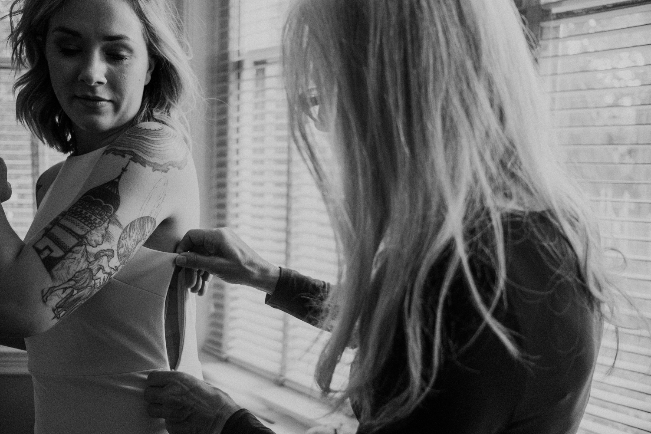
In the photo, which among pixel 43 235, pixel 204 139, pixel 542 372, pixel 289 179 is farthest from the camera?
pixel 204 139

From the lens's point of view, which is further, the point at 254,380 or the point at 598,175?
the point at 254,380

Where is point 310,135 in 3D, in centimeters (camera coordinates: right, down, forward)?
(-2, -11, 73)

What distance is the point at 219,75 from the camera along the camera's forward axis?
8.00 feet

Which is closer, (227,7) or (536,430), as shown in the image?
(536,430)

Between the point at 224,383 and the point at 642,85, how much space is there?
189 cm

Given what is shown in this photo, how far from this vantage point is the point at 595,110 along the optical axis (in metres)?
1.24

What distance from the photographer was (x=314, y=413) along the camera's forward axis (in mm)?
1959

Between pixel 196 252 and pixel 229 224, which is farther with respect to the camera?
pixel 229 224

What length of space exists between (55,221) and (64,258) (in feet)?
0.22

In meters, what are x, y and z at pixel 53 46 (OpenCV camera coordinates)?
(-0.53, -0.33, 1.00)

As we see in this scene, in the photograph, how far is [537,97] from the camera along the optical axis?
26.5 inches

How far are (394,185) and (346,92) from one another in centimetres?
13

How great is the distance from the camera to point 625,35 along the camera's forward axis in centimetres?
118

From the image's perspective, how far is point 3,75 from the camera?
2.51 metres

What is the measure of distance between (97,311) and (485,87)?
74 centimetres

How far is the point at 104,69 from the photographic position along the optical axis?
98cm

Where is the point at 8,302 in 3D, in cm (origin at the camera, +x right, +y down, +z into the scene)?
(-45, 12, 74)

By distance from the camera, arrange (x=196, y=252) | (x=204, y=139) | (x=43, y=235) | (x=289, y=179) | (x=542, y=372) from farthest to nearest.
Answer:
(x=204, y=139) > (x=289, y=179) > (x=196, y=252) > (x=43, y=235) > (x=542, y=372)

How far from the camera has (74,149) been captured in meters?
1.30

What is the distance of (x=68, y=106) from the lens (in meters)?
1.04

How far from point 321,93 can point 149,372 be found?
612 millimetres

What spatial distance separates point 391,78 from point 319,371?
384mm
